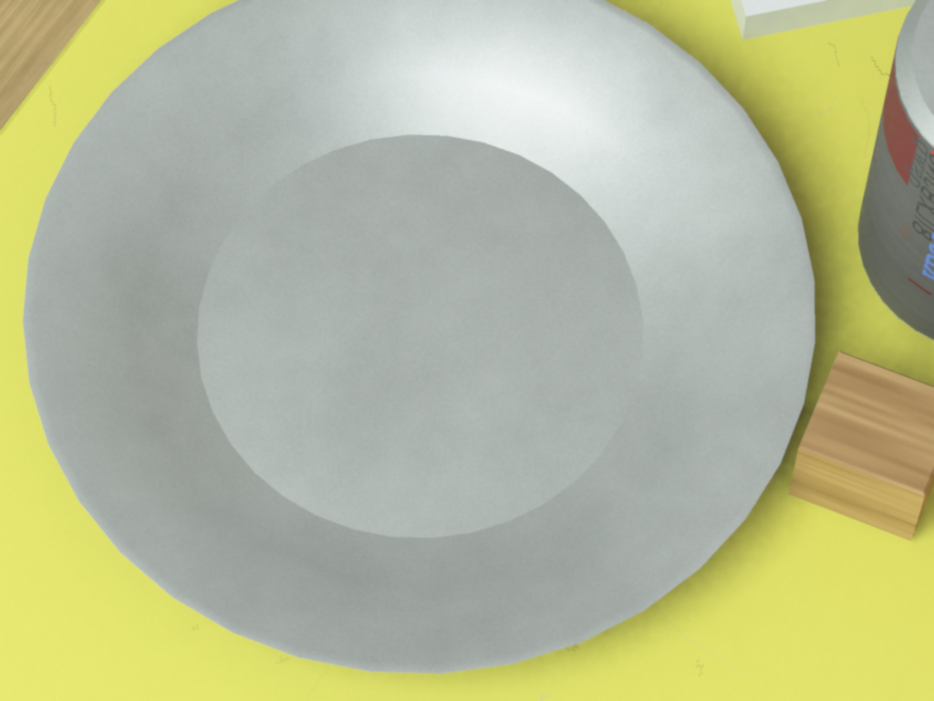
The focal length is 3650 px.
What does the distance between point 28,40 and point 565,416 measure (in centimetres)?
110.1

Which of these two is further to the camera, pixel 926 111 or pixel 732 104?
pixel 732 104

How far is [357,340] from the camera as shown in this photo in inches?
41.67

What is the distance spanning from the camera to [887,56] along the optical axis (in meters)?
1.103

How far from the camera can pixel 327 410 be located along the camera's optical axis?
3.441 feet

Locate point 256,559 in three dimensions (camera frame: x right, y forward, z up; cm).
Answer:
(-5.9, 102.0, -5.8)

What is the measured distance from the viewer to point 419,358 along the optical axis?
3.464 feet

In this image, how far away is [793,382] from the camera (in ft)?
3.382

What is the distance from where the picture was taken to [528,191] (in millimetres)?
1079

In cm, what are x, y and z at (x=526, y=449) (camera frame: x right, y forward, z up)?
(1.7, 104.4, -2.8)

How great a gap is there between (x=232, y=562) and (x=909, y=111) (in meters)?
0.225

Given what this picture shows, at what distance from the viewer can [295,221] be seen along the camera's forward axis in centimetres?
107.5

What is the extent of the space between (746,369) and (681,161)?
0.070 meters

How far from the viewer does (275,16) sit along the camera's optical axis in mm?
1084

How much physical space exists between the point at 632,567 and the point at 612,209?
0.119 metres

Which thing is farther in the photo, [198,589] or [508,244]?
[508,244]
